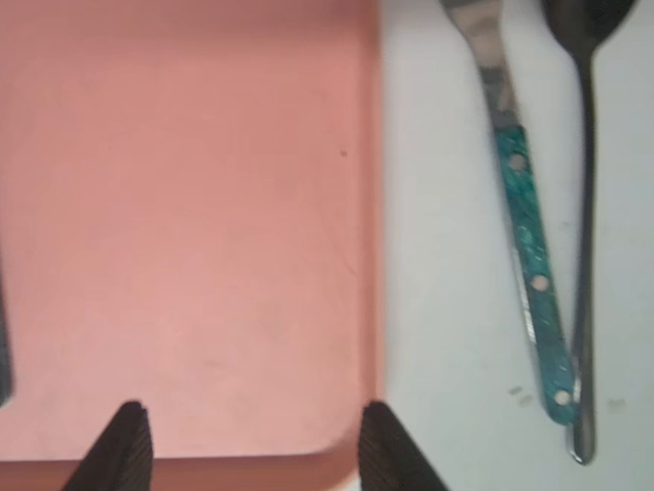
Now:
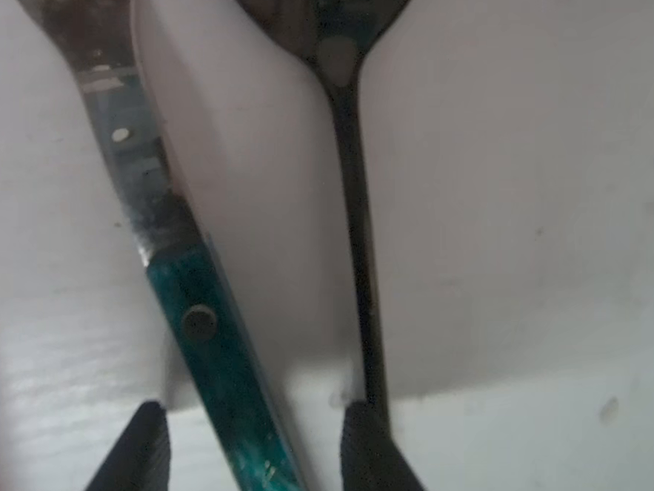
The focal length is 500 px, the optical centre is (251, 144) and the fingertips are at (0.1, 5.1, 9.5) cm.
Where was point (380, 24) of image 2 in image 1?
[603, 34]
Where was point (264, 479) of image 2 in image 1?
[528, 245]
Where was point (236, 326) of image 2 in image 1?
[531, 168]
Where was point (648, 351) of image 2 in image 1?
out of view
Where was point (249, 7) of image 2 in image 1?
[551, 27]
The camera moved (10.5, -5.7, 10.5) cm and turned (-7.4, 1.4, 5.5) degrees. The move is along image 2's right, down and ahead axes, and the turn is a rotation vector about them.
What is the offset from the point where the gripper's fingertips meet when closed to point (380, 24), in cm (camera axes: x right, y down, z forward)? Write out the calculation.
Match in image 1: (603, 34)
Lens distortion: small
Without the rotation = (603, 34) rotated by (7.4, -1.4, -5.5) degrees = (584, -68)
Shift in x = 584 - 380 = 204 px
Pixels from centre = 584 - 251 = 333 px
Depth = (focal length * move right - pixels from centre * move ahead) / shift = (500 * 10.5 - 333 * 10.5) / 204 = (5250 - 3496.5) / 204 = 1753.5 / 204 = 8.6 cm
Right of the camera: about 2.2 cm
Down from the camera: about -1.9 cm
Offset = (right, down, depth) - fingertips = (2.2, -1.9, 8.6) - (0.1, 5.1, 9.5) = (2.1, -7.0, -0.9) cm
If I closed now, would that point be between the fingertips? no
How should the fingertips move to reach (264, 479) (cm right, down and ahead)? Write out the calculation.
Match in image 1: (528, 245)
Lens distortion: small
Without the rotation = (528, 245) rotated by (7.4, -1.4, -5.5) degrees = (514, 153)
Shift in y = 153 - 479 = -326 px
Pixels from centre = 153 - 144 = 9 px
Depth = (focal length * move down - pixels from centre * move ahead) / shift = (500 * (-5.7) - 9 * 10.5) / (-326) = (-2850 - 94.5) / (-326) = -2944.5 / (-326) = 9.0 cm
Right of the camera: about 0.2 cm
Down from the camera: about 5.6 cm
Offset = (right, down, depth) - fingertips = (0.2, 5.6, 9.0) - (0.1, 5.1, 9.5) = (0.1, 0.5, -0.5) cm
If I closed now, would that point be between the fingertips? yes
